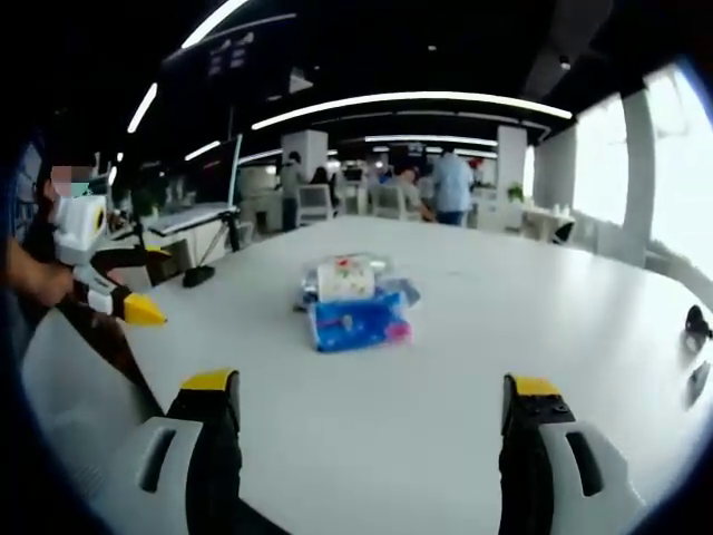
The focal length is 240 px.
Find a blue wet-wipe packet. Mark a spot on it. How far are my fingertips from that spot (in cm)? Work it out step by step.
Where the fingertips would meet: at (387, 367), depth ≈ 12.8 cm
Blue wet-wipe packet: at (345, 326), depth ≈ 33.0 cm
Forward = object depth - fingertip depth = 33.0 - 12.8 = 20.2 cm
Right of the fingertips ≈ -4.3 cm
Down from the fingertips ≈ 2.4 cm
Distance = sqrt(forward^2 + right^2 + down^2) = sqrt(20.2^2 + (-4.3)^2 + 2.4^2) = 20.8 cm
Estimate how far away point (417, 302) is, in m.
0.419
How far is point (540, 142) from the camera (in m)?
3.952
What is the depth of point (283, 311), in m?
0.388
